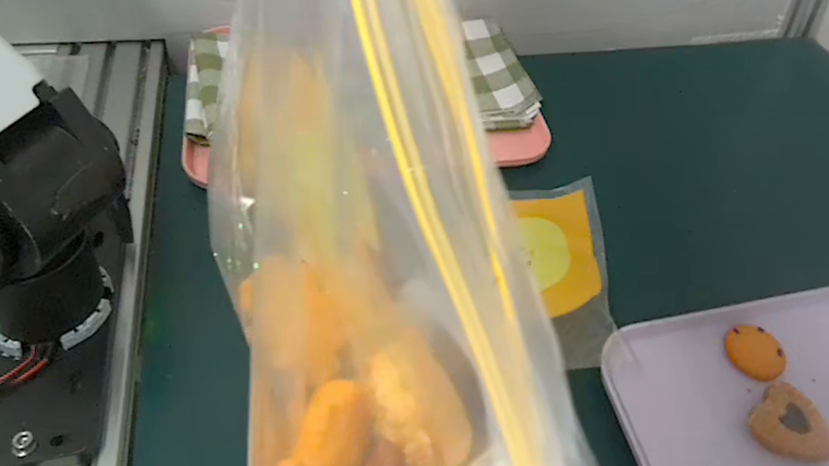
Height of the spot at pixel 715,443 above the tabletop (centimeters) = 0
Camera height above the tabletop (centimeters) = 41
